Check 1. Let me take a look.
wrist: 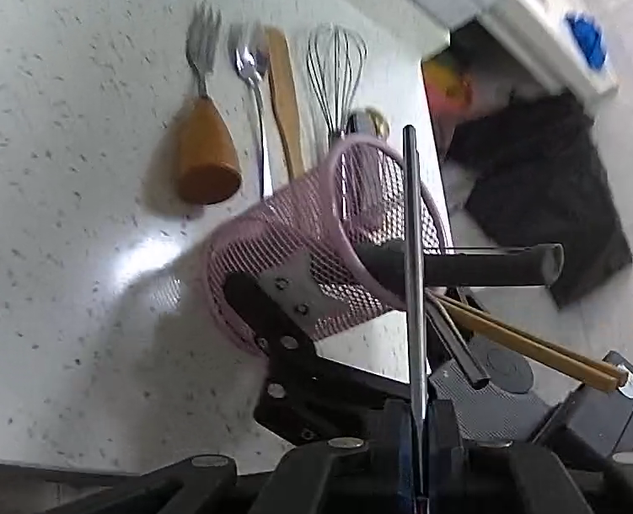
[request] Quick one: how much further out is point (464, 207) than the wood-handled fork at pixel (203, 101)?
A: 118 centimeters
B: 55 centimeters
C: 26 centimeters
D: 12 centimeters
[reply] A
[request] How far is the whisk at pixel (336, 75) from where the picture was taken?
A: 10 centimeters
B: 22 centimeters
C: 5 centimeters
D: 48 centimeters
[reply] D
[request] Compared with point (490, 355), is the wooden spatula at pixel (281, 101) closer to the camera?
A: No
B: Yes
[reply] A
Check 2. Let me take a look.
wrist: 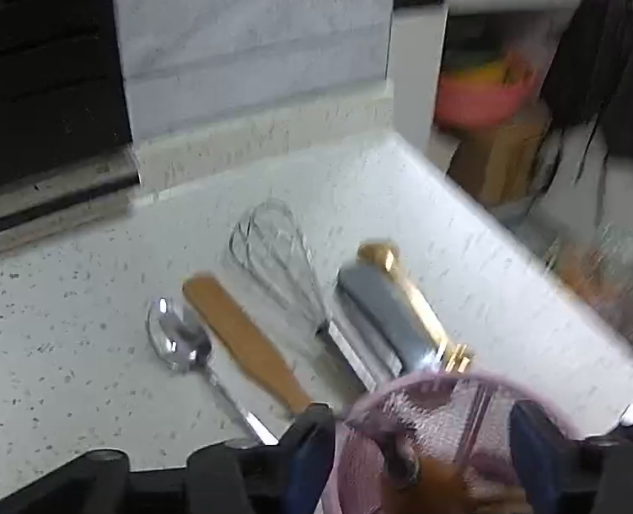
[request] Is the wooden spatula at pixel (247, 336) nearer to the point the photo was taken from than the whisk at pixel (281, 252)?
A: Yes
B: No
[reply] A
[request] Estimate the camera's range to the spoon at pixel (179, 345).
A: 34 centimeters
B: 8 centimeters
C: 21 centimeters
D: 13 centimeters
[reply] A
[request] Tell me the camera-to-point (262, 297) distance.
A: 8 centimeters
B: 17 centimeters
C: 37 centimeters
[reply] C
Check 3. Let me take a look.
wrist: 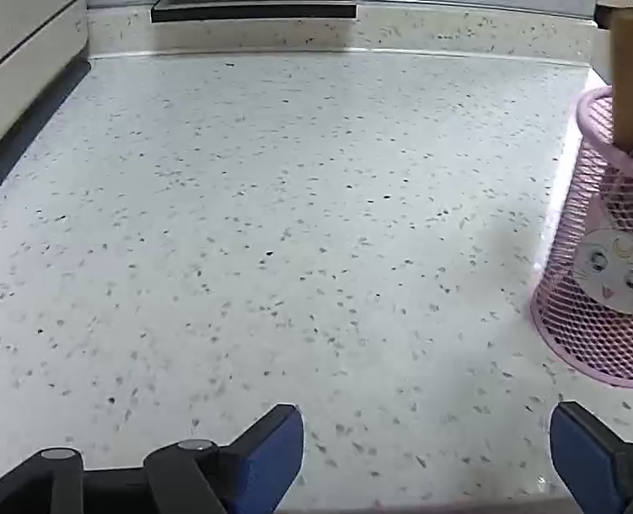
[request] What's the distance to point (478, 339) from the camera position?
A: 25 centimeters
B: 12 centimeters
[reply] A
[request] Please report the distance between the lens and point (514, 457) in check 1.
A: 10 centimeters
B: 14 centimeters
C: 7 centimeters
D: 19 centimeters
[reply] A
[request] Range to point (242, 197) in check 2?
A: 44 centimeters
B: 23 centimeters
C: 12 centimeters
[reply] A
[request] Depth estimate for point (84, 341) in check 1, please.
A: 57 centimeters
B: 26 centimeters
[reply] B
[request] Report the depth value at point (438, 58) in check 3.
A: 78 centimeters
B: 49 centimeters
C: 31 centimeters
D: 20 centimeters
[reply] B
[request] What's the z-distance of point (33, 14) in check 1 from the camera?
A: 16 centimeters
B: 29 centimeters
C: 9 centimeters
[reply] B
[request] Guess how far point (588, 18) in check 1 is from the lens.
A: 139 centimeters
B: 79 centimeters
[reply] A
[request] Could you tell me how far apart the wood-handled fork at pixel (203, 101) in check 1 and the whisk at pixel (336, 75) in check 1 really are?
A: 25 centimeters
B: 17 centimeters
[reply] B
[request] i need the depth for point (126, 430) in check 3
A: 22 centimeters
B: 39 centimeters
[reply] A
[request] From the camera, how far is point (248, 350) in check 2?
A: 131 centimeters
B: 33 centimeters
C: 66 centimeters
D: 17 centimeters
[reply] B
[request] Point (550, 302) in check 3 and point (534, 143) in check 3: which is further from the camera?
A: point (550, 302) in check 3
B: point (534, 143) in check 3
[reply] B
